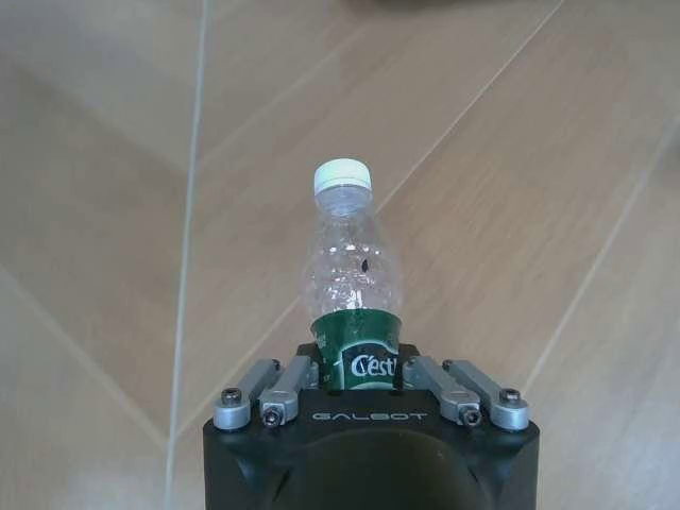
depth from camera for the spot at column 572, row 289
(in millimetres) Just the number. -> 294
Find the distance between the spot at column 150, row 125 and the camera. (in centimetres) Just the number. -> 36.7
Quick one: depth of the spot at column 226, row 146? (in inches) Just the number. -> 14.0
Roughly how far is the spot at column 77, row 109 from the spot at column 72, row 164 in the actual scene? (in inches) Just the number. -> 2.4
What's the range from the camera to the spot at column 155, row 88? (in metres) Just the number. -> 0.384
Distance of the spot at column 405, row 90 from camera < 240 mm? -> no
